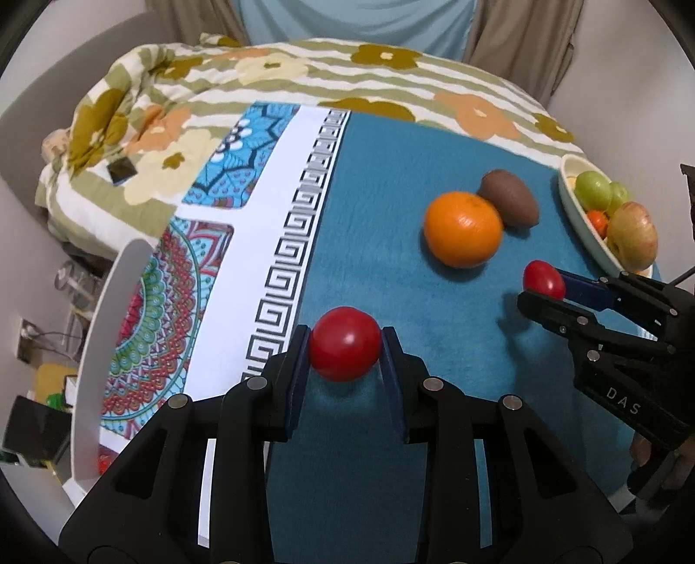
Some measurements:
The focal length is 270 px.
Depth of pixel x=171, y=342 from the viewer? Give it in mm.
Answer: 150 millimetres.
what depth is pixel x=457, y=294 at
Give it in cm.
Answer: 18 centimetres.
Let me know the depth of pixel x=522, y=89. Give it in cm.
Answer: 99 centimetres.
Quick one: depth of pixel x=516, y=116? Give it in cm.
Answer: 69 centimetres.
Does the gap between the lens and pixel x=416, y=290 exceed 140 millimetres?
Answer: Yes.
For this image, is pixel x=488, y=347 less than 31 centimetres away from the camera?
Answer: Yes.
